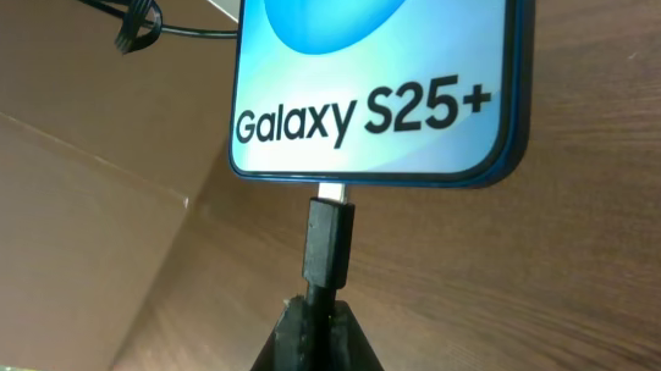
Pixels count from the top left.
Query: Work out how far pixel 535,115 is from the camera's viewpoint. In cm, please.
Result: 35.9 centimetres.
Query: In this photo, does pixel 22,302 lie less than 200 centimetres from the point the shot was taken from? (Y/N)
Result: Y.
Query: Figure out whether pixel 84,347 or pixel 220,315 is nearer the camera.
Result: Pixel 220,315.
Query: Distance from pixel 220,315 to pixel 287,317, in cm?
Result: 56.2 centimetres.
Query: Let me know the depth of pixel 287,317. In cm, please.
Result: 8.2 centimetres.
Query: What's the distance from my viewpoint to pixel 183,184, in cm?
Result: 86.6 centimetres.
Query: What's the depth to pixel 124,160, in cm?
Result: 79.5 centimetres.
